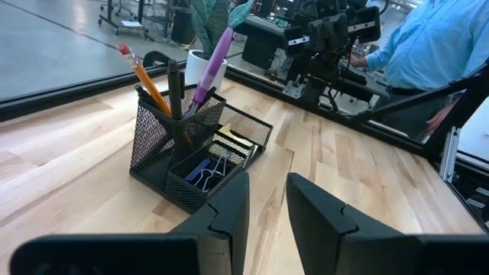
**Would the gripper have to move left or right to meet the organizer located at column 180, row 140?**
Left.

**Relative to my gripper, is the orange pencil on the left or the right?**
Left.

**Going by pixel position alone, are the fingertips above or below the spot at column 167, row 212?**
Above.

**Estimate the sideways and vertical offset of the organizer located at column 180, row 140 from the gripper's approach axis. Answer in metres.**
Left by 0.08 m; down by 0.04 m.

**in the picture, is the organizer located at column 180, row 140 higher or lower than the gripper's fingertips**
Higher.

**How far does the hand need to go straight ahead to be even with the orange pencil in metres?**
0.16 m.

